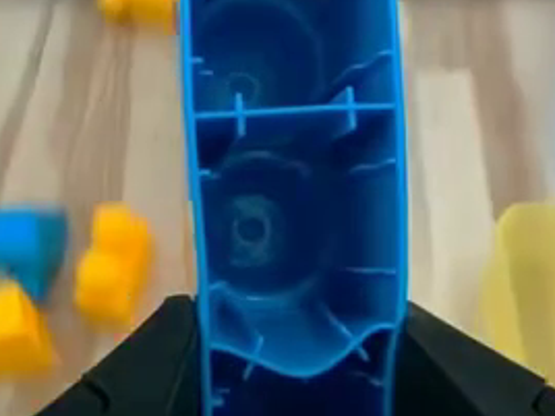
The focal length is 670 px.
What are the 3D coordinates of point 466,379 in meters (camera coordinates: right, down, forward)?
(0.021, 0.019, 0.078)

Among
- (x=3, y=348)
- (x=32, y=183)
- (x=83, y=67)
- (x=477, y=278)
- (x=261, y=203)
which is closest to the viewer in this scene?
(x=261, y=203)

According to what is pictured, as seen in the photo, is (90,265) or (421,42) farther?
(421,42)

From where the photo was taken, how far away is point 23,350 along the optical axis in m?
0.38

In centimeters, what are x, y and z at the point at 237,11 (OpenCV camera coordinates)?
(-0.8, -3.9, 13.4)

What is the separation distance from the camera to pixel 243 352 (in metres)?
0.10

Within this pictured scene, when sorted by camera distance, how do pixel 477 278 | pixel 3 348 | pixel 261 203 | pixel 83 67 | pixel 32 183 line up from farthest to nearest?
1. pixel 83 67
2. pixel 32 183
3. pixel 477 278
4. pixel 3 348
5. pixel 261 203

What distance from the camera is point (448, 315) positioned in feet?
1.44

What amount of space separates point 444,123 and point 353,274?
0.43 metres

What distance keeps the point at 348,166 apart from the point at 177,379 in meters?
0.06

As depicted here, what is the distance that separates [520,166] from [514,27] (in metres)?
0.15

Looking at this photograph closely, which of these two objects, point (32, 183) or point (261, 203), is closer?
point (261, 203)

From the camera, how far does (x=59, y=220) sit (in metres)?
0.44

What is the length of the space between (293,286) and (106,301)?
0.29 meters

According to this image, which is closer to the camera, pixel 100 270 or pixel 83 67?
pixel 100 270

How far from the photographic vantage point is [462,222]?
18.80 inches

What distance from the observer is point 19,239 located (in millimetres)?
400

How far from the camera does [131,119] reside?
52.4cm

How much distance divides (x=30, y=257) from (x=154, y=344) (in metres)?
0.35

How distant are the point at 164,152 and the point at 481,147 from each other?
0.24 meters

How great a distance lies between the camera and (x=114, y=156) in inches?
19.84

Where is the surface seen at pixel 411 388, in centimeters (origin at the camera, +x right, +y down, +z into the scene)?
(1.7, 2.4, 8.9)

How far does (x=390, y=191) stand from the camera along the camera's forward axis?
0.337 feet
